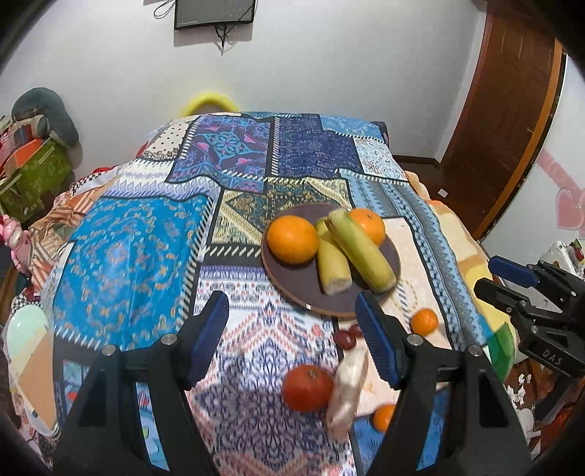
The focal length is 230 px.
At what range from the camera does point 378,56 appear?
1.033 meters

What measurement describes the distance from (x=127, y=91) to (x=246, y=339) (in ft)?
4.448

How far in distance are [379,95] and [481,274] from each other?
145.2 centimetres

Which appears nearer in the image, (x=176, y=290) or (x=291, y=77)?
(x=176, y=290)

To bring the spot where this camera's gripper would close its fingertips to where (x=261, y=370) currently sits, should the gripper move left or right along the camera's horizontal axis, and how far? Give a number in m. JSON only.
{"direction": "left", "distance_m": 0.031}

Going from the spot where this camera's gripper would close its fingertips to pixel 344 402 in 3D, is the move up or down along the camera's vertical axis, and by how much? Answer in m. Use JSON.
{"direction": "down", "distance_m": 0.104}

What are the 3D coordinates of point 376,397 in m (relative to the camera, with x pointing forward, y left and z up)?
(0.180, -0.088, -0.170)

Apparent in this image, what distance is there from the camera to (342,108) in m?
1.303

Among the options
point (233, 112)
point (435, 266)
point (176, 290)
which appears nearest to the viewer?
point (176, 290)

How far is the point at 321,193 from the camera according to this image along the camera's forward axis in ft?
1.352

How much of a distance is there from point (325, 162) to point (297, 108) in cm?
98.8

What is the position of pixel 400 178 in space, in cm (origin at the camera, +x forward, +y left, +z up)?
(49.2, -26.2, 14.0)

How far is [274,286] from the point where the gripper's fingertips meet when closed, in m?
0.135

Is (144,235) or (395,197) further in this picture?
(395,197)

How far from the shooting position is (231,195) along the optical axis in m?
0.369

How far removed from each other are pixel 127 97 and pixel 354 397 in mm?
1466

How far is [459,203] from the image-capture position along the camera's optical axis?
154.6 centimetres

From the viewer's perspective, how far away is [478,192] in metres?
1.423

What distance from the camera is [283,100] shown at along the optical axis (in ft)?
3.814

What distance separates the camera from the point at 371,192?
0.437 meters

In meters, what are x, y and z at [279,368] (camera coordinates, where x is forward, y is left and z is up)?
(0.201, 0.014, -0.135)

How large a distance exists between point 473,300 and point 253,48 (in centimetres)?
135.2

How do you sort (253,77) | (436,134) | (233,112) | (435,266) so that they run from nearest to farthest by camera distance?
(435,266), (233,112), (253,77), (436,134)

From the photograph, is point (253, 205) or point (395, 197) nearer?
point (253, 205)

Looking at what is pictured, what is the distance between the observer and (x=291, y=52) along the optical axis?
3.086ft

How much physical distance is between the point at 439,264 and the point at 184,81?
1.329 metres

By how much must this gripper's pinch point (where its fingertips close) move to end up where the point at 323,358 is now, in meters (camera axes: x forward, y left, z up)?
(0.082, -0.032, -0.095)
